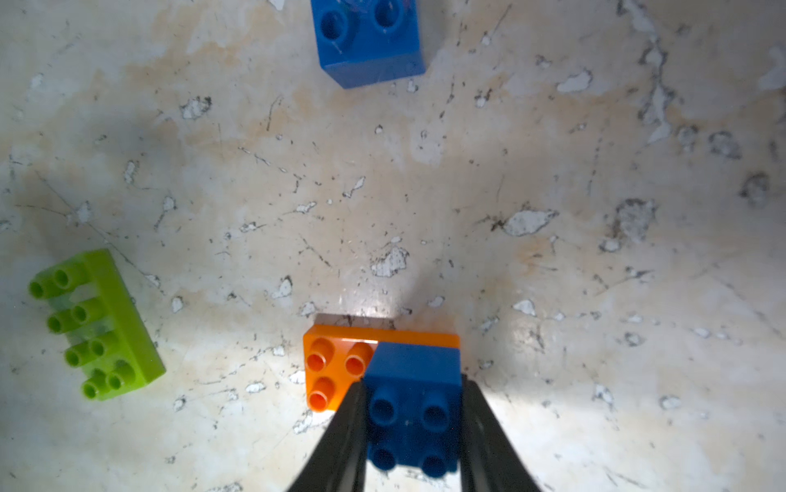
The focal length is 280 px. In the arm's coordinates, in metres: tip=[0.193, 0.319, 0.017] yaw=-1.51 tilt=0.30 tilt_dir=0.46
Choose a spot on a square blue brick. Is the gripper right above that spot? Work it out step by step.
Square blue brick: at (367, 31)
Going straight down, the gripper lands at: (405, 397)
Offset right in the image: about -0.012 m
Offset up in the image: about 0.104 m
Image right, in the arm's axes = (cos(yaw), sin(yaw)) = (cos(-1.51), sin(-1.51)) = (0.061, -0.998)
Image up, in the arm's axes = (-sin(yaw), cos(yaw)) = (0.998, 0.061)
Move = offset right * image right + offset up * image up = -0.012 * (0.061, -0.998) + 0.104 * (0.998, 0.061) = (0.103, 0.018) m
New position = tip + move = (0.193, 0.319) + (0.103, 0.018) = (0.296, 0.337) m
Distance to move = sqrt(0.103^2 + 0.018^2) = 0.105 m
Lined up (within 0.02 m)? 0.105 >= 0.02, so no
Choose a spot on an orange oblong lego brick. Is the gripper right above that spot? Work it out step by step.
Orange oblong lego brick: at (339, 349)
Going straight down, the gripper lands at: (405, 397)
Offset right in the image: about -0.025 m
Offset up in the image: about 0.012 m
Image right, in the arm's axes = (cos(yaw), sin(yaw)) = (cos(-1.51), sin(-1.51)) = (0.061, -0.998)
Image up, in the arm's axes = (-sin(yaw), cos(yaw)) = (0.998, 0.061)
Move = offset right * image right + offset up * image up = -0.025 * (0.061, -0.998) + 0.012 * (0.998, 0.061) = (0.010, 0.026) m
New position = tip + move = (0.193, 0.319) + (0.010, 0.026) = (0.203, 0.345) m
Distance to move = sqrt(0.010^2 + 0.026^2) = 0.028 m
Lined up (within 0.02 m)? 0.028 >= 0.02, so no
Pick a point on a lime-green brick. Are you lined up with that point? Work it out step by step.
Lime-green brick: at (113, 349)
Going straight down, the gripper lands at: (405, 397)
Offset right in the image: about -0.124 m
Offset up in the image: about 0.003 m
Image right, in the arm's axes = (cos(yaw), sin(yaw)) = (cos(-1.51), sin(-1.51)) = (0.061, -0.998)
Image up, in the arm's axes = (-sin(yaw), cos(yaw)) = (0.998, 0.061)
Move = offset right * image right + offset up * image up = -0.124 * (0.061, -0.998) + 0.003 * (0.998, 0.061) = (-0.005, 0.124) m
New position = tip + move = (0.193, 0.319) + (-0.005, 0.124) = (0.188, 0.443) m
Distance to move = sqrt((-0.005)^2 + 0.124^2) = 0.124 m
Lined up (within 0.02 m)? 0.124 >= 0.02, so no
